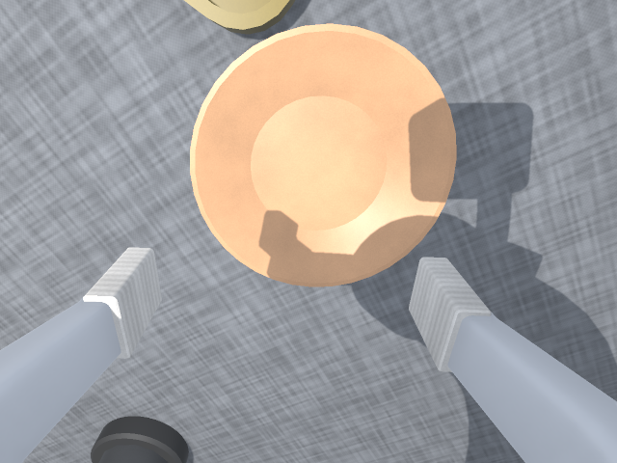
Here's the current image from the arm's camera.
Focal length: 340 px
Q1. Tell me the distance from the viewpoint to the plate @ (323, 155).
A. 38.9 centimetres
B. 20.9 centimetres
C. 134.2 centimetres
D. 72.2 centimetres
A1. B. 20.9 centimetres

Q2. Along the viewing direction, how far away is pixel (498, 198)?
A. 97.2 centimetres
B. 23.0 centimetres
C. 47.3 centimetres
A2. B. 23.0 centimetres

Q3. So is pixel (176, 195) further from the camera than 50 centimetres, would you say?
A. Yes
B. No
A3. B. No

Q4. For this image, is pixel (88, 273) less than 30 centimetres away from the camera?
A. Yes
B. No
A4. A. Yes

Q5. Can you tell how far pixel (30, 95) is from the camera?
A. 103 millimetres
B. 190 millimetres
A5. B. 190 millimetres

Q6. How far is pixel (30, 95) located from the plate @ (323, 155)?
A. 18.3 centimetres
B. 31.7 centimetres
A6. A. 18.3 centimetres

